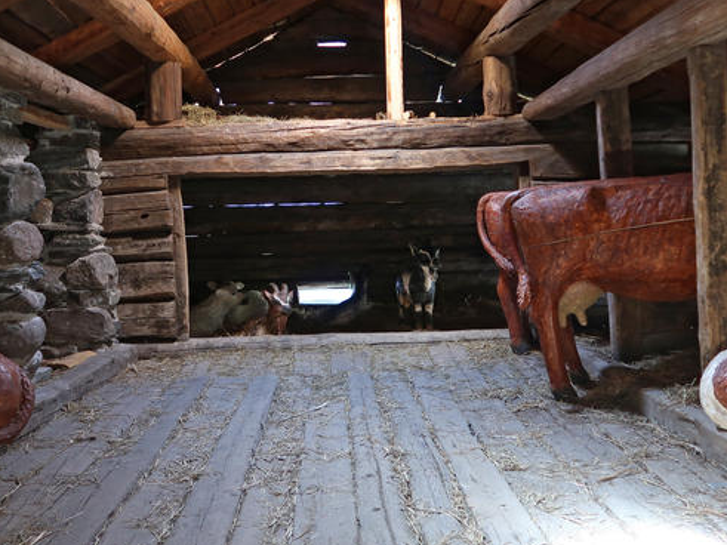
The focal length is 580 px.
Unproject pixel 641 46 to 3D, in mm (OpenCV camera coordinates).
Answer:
(1755, -1439, 3704)

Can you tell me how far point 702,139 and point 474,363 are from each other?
2.63 m

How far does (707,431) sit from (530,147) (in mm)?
3583

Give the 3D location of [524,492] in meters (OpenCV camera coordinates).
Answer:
(0.74, 1.01, 2.86)

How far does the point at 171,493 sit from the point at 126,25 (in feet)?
11.5

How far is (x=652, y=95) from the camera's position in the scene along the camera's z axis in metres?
6.49

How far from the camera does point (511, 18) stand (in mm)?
4693

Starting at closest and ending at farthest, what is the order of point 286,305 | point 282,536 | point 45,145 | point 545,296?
1. point 282,536
2. point 545,296
3. point 45,145
4. point 286,305

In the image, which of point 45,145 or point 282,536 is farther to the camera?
point 45,145

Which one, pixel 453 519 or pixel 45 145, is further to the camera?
pixel 45 145

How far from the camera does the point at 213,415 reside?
13.3 ft

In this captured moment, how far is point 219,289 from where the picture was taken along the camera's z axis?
8.24 metres

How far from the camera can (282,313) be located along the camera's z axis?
8258mm

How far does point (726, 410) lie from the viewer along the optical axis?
10.3 feet

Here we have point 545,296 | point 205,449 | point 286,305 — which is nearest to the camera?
point 205,449

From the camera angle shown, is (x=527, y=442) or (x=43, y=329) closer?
(x=527, y=442)

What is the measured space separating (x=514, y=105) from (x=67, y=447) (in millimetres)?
5153

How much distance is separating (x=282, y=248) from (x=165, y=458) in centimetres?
635

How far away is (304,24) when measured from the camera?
25.7 feet

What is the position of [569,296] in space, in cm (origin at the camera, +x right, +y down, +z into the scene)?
(142, 16, 418)

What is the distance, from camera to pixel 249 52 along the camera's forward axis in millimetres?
7888

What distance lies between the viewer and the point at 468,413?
4.04 m

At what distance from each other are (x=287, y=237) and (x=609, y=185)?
617 cm
